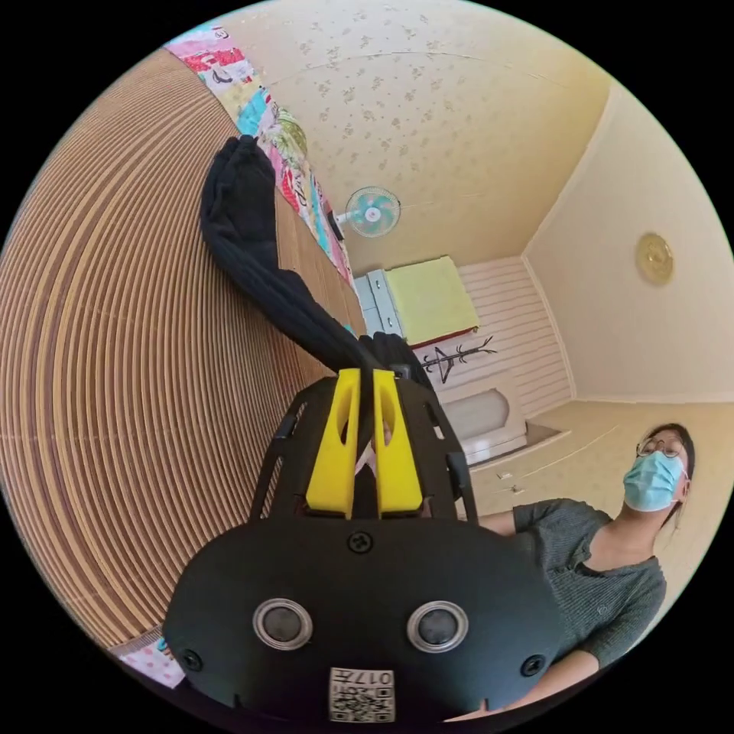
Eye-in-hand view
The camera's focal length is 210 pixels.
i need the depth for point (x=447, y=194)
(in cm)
125.4 centimeters

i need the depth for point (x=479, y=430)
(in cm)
227.1 centimeters

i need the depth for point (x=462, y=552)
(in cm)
4.1 centimeters

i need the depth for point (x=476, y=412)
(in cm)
228.8 centimeters

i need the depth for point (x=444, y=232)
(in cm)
173.0 centimeters

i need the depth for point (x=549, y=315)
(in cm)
221.5 centimeters

